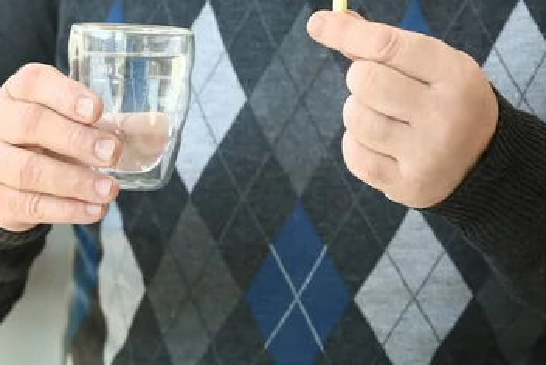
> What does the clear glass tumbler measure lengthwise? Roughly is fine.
4 in
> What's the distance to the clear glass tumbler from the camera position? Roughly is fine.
41 in
